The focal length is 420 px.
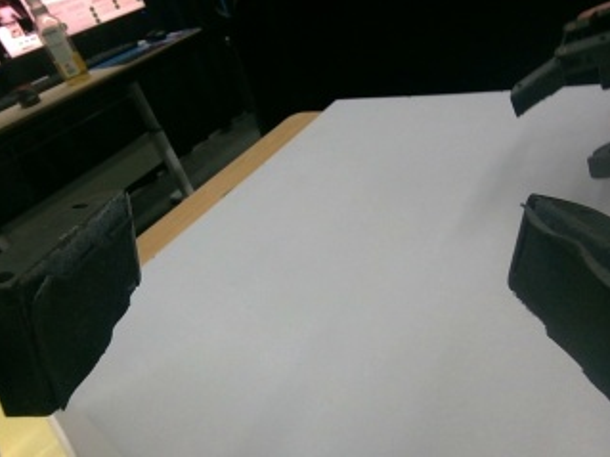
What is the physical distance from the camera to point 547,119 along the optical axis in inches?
18.12

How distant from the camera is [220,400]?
284 millimetres

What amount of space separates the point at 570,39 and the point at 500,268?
177 mm

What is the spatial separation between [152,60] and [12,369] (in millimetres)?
1361

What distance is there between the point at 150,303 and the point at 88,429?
5.30 inches

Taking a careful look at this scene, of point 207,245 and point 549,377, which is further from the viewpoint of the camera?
point 207,245

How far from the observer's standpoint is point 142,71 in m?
1.23

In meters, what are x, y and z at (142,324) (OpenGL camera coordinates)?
(-0.147, -0.086, -0.371)

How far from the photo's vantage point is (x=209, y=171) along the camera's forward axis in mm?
2287

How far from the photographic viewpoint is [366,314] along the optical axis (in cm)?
30.9

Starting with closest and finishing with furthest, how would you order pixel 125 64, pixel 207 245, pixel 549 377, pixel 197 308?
pixel 549 377, pixel 197 308, pixel 207 245, pixel 125 64

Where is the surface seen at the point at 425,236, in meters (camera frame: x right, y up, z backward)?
(0.104, -0.007, -0.361)

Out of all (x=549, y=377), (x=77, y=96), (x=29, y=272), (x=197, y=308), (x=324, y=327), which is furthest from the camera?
(x=77, y=96)

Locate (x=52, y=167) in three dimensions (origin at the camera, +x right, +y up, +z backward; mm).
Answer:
(-1057, 257, -1701)

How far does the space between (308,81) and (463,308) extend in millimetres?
1130

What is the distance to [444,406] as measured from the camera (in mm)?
239

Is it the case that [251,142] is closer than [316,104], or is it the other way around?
[316,104]

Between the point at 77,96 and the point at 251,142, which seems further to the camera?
the point at 251,142

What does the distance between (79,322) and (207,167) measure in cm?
233.7

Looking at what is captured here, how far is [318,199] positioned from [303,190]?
3.5cm

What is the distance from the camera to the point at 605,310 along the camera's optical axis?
68mm

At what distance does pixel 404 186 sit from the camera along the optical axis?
43.1 cm

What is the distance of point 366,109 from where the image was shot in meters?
0.63
